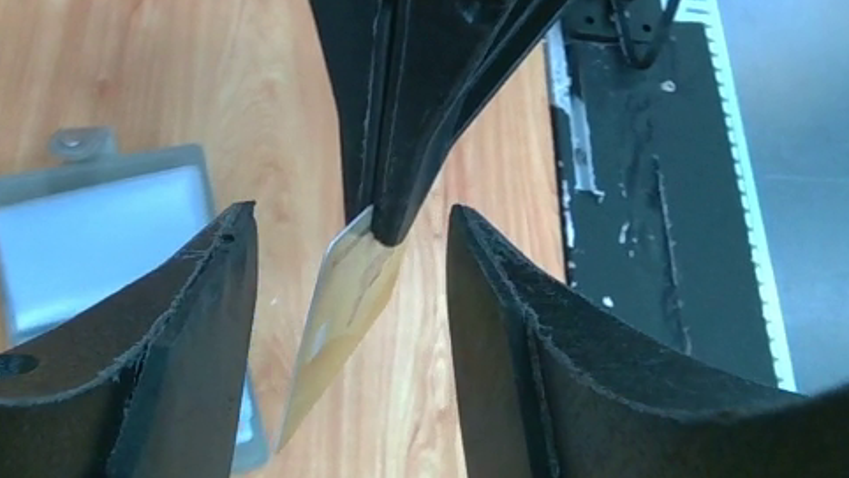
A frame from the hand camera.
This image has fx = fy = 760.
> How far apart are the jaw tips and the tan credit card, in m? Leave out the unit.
0.038
